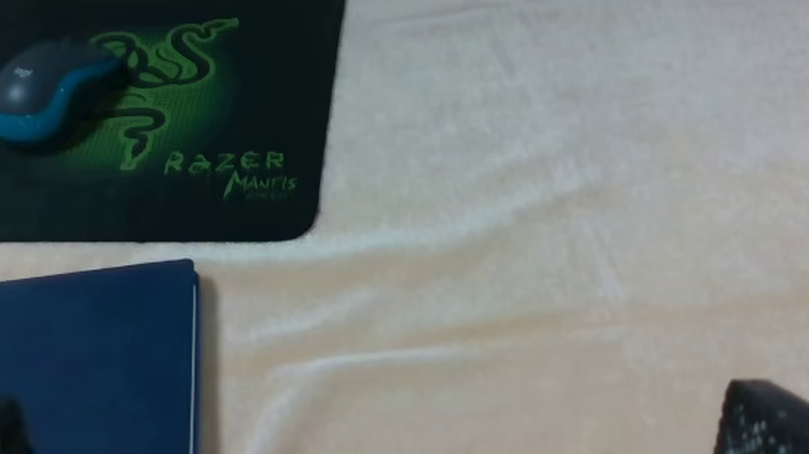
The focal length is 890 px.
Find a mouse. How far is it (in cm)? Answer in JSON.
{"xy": [36, 102], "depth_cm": 54.7}
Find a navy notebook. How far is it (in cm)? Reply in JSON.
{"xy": [95, 348], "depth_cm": 43.2}
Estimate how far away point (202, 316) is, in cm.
46.1
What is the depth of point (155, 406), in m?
0.41
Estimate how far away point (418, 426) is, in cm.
40.4
